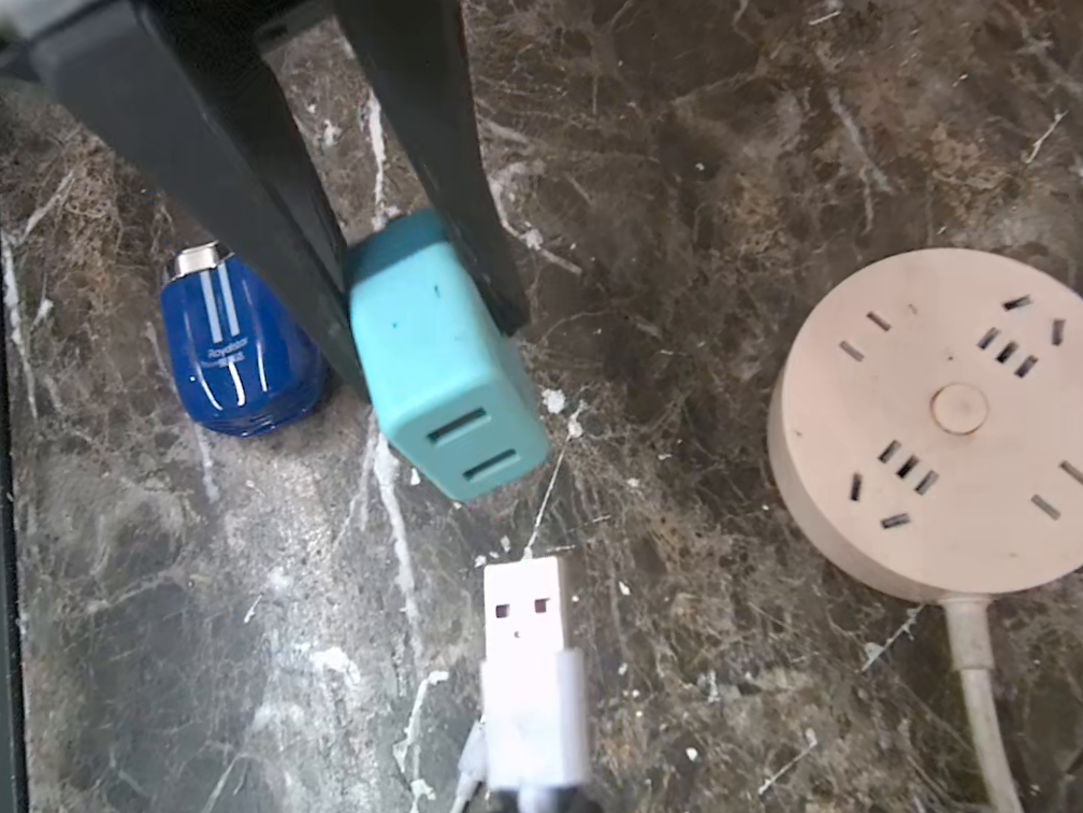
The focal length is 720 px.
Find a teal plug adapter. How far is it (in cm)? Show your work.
Pixel: (448, 383)
Edge pixels: (369, 393), (497, 328)
Size in pixels = √((497 - 369)² + (393 - 328)²) = 144 px
Actual size ≈ 2.7 cm
Distance = focal length · actual size / size in pixels = 720 · 2.7 / 144 = 13.5 cm
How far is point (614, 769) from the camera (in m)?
0.228
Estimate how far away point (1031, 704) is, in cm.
21.6
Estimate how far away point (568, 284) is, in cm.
27.8
